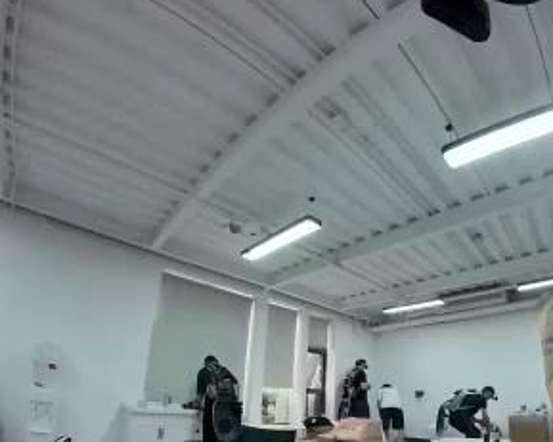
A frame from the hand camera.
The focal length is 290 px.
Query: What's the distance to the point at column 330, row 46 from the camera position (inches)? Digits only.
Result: 64.8
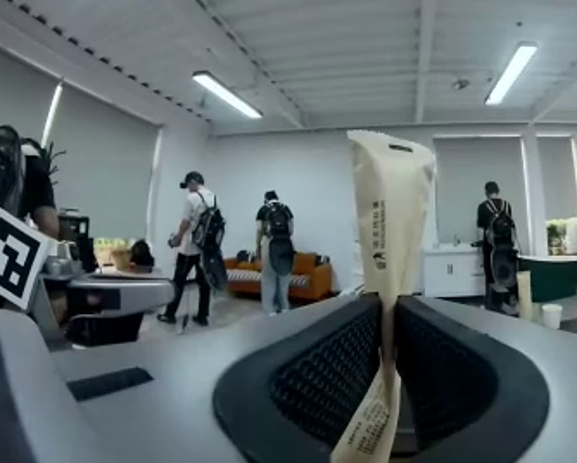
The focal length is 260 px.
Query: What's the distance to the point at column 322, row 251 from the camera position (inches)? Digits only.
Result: 163.0
